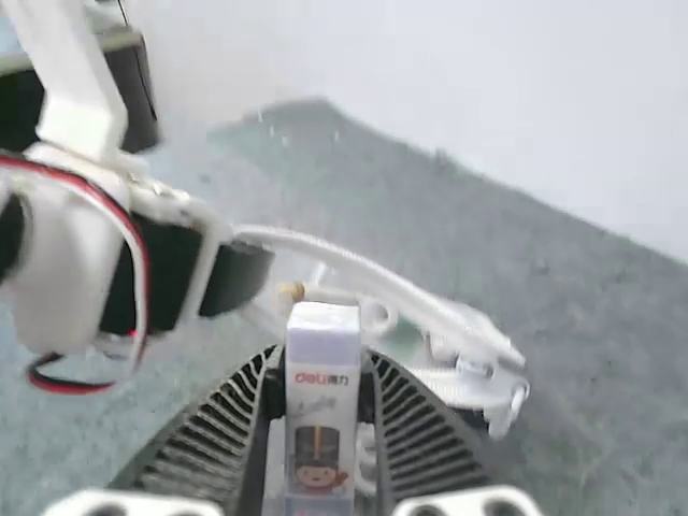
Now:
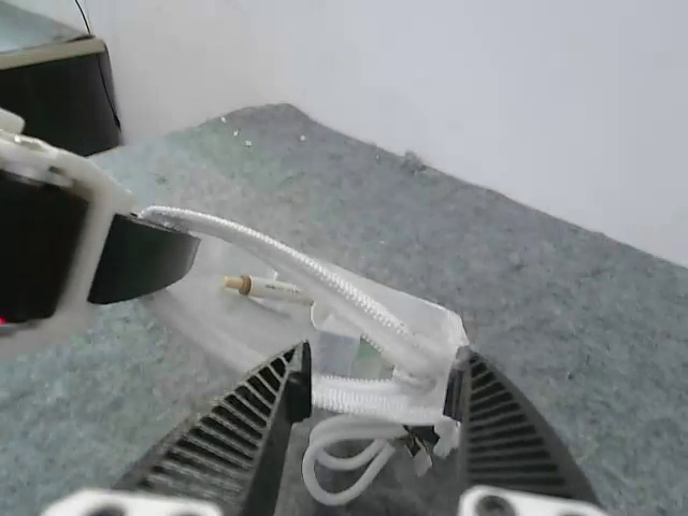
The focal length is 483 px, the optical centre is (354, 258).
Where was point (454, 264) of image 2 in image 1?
[483, 267]
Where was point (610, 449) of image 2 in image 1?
[627, 448]
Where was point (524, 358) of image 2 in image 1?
[548, 360]
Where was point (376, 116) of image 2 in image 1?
[409, 116]
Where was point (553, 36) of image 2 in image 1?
[586, 45]
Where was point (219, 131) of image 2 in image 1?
[257, 129]
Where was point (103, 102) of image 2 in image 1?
[140, 92]
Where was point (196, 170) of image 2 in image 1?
[237, 169]
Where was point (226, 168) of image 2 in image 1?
[265, 167]
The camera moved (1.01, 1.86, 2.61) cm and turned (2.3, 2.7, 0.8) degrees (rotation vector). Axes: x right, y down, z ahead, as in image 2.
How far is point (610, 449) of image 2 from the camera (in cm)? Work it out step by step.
Match in image 1: (627, 448)
Lens distortion: small
Without the rotation = (627, 448) rotated by (-2.3, -2.7, -0.8) degrees = (605, 462)
Parallax in y = 462 − 449 = 13 px
Pixels from centre = 462 − 258 = 204 px
Depth = (focal length × move down − pixels from centre × move ahead) ÷ parallax = (483 × 1.86 − 204 × 2.61) ÷ 13 = (898.38 − 532.44) ÷ 13 = 365.94 ÷ 13 = 28.1 cm
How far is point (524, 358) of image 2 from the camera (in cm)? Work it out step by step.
Match in image 1: (548, 360)
Lens distortion: small
Without the rotation = (548, 360) rotated by (-2.3, -2.7, -0.8) degrees = (525, 376)
Parallax in y = 376 − 358 = 18 px
Pixels from centre = 376 − 258 = 118 px
Depth = (focal length × move down − pixels from centre × move ahead) ÷ parallax = (483 × 1.86 − 118 × 2.61) ÷ 18 = (898.38 − 307.98) ÷ 18 = 590.4 ÷ 18 = 32.8 cm
